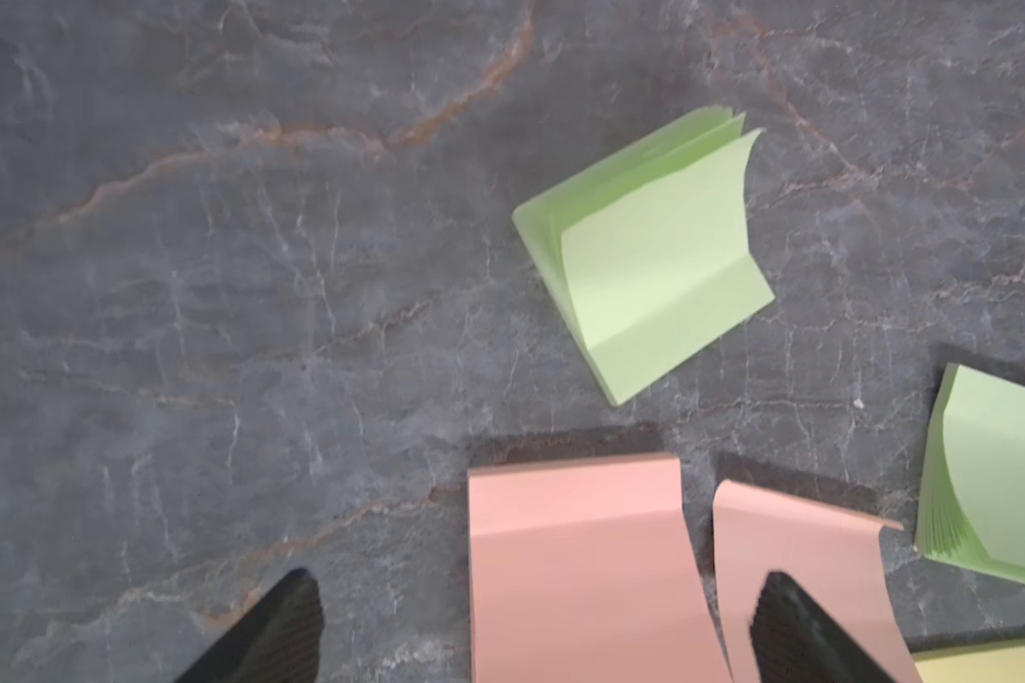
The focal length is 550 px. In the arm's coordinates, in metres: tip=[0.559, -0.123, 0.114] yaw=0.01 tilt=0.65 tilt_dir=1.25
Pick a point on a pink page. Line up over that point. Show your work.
Pink page: at (591, 626)
Where the gripper would land: (466, 498)
Error right in the image ≈ 0.036 m
Error up in the image ≈ -0.033 m
Image right, in the arm's axes = (cos(yaw), sin(yaw)) = (cos(0.01), sin(0.01)) = (1.000, 0.010)
Image up, in the arm's axes = (-sin(yaw), cos(yaw)) = (-0.010, 1.000)
Move = error right × image right + error up × image up = 0.036 × (1.000, 0.010) + (-0.033) × (-0.010, 1.000) = (0.036, -0.033) m
New position = tip + move = (0.559, -0.123) + (0.036, -0.033) = (0.595, -0.156) m
Distance to move = √(0.036² + (-0.033)²) = 0.049 m
Lined up to begin with (within 0.02 m)? 0.049 ≥ 0.02, so no
